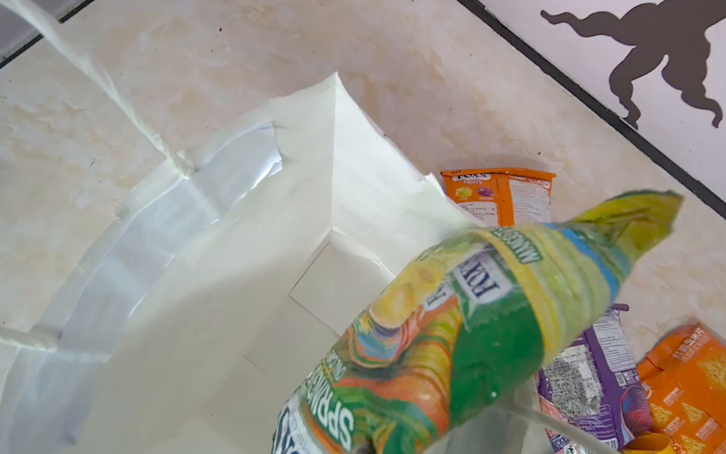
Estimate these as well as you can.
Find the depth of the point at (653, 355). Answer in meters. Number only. 0.41
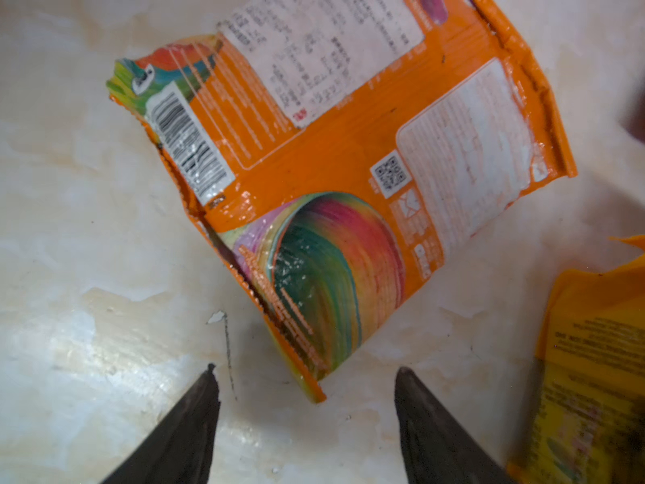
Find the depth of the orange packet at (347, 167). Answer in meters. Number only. 0.09
